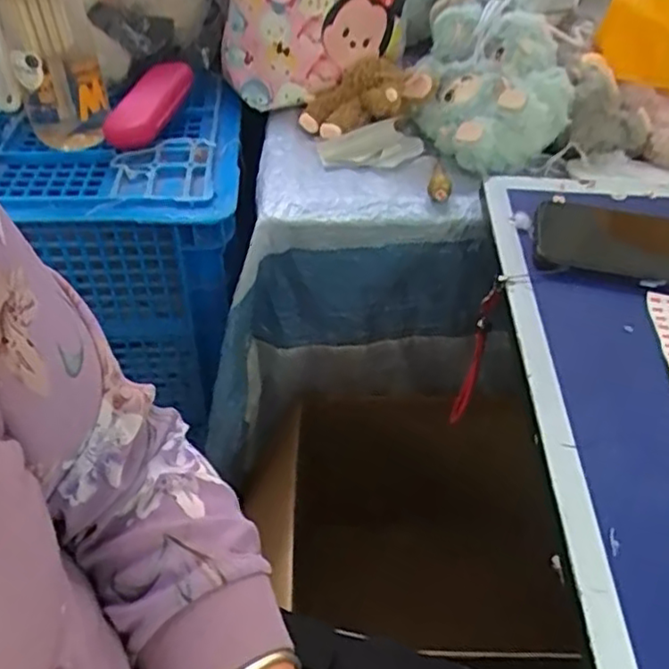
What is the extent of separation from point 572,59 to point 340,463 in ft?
1.817

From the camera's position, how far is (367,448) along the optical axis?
869mm

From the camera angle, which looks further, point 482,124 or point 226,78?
point 226,78

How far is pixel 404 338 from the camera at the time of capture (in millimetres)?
679

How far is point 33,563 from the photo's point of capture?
0.245 meters

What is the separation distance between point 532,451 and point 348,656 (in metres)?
0.384

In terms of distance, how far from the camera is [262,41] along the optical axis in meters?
0.650

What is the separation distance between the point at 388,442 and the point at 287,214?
37.9 cm

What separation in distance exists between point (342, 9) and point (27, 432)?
51.8 centimetres

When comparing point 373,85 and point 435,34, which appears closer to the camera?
point 373,85

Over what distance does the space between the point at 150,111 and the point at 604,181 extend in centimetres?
42.4

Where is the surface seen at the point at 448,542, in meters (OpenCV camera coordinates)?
(0.147, 0.269, 0.858)

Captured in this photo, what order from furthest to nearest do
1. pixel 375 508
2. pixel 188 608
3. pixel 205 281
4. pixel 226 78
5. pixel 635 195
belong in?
pixel 375 508
pixel 226 78
pixel 205 281
pixel 635 195
pixel 188 608

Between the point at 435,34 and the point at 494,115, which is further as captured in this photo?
the point at 435,34

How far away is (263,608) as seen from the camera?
0.336 m

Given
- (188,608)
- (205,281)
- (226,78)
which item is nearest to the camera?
(188,608)

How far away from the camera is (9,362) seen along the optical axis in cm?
26.3

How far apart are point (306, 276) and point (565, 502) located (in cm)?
33.6

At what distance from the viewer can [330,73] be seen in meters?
0.657

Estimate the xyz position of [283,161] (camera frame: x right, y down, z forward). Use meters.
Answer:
(-0.050, -0.167, 0.644)

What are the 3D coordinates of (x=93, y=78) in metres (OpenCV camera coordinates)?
(-0.225, -0.239, 0.620)

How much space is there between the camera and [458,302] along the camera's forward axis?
0.649m

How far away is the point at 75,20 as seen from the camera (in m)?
0.596
